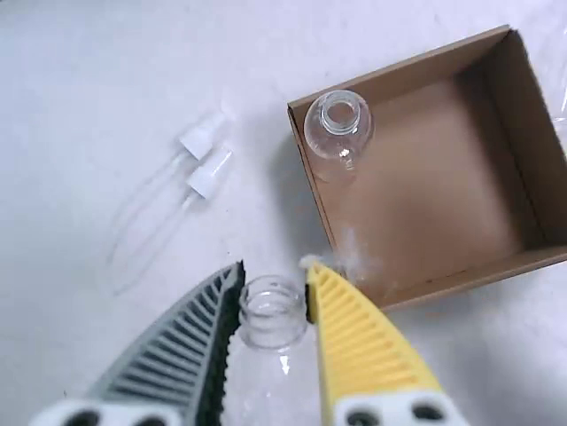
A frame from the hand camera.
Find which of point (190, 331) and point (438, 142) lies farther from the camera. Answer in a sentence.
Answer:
Point (438, 142) is further.
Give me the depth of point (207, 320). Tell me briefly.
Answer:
Somewhere near 10.7 centimeters.
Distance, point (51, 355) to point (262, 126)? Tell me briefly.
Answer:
approx 25.9 centimeters
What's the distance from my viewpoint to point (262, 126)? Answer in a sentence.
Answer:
Point (262, 126) sits about 31.9 centimeters away.
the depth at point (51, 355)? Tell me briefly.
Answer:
Looks like 33.6 centimeters.
